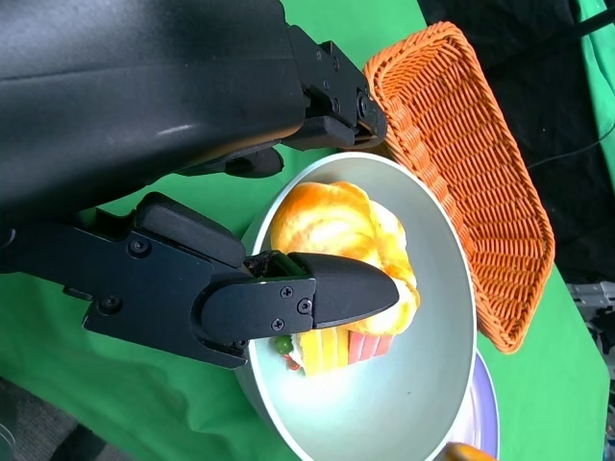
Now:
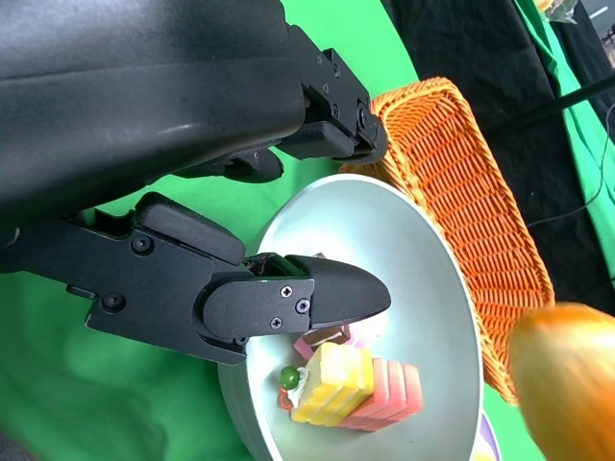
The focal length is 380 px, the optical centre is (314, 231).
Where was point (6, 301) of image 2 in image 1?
[27, 295]
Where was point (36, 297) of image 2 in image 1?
[53, 289]
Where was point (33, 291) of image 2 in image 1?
[50, 284]
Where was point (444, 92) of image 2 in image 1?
[447, 38]
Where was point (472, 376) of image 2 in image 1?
[466, 333]
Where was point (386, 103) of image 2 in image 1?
[383, 62]
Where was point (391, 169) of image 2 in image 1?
[389, 138]
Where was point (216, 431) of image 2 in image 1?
[231, 391]
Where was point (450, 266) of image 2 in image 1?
[447, 230]
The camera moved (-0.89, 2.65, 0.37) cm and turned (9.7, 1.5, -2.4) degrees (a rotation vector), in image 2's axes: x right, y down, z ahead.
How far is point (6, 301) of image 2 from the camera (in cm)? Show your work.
Same point in image 1: (27, 295)
Lens distortion: too large to triangulate
Depth by eye ≈ 18.7 cm
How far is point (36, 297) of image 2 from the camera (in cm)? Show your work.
Same point in image 1: (53, 289)
Lens distortion: small
Without the rotation = (53, 289) rotated by (-9.7, -1.5, 2.4) degrees = (24, 347)
Shift in y = 347 − 297 = 50 px
Pixels from centre = 347 − 231 = 116 px
Depth = (focal length × move down − pixels from centre × move ahead) / shift = (380 × 2.65 − 116 × 0.37) / 50 = (1007 − 42.92) / 50 = 964.08 / 50 = 19.3 cm
